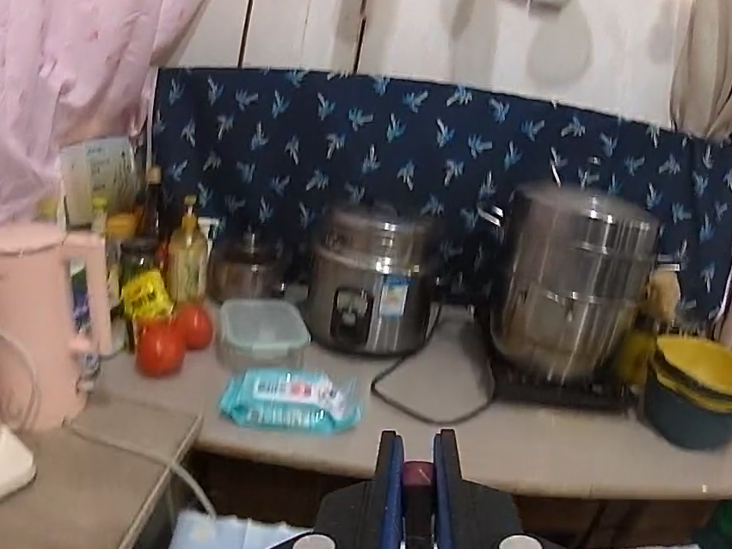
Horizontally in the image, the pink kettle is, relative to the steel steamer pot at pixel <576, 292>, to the left.
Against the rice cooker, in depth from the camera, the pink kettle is closer.
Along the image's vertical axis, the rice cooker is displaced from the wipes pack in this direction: up.
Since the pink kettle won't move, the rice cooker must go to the left in the image to meet it.
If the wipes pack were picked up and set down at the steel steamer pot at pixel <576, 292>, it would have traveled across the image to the right.
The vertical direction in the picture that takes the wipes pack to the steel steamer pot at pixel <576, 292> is up.
